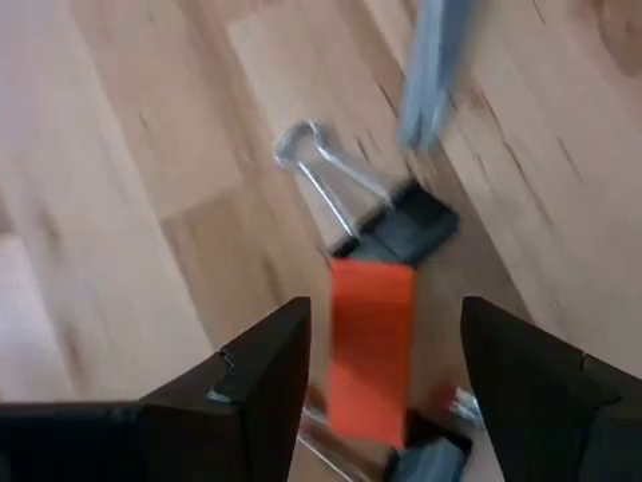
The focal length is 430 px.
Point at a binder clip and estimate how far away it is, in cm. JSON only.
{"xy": [404, 229], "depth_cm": 12.0}
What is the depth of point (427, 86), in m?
0.131
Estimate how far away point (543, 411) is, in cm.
7.0
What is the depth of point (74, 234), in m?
0.137
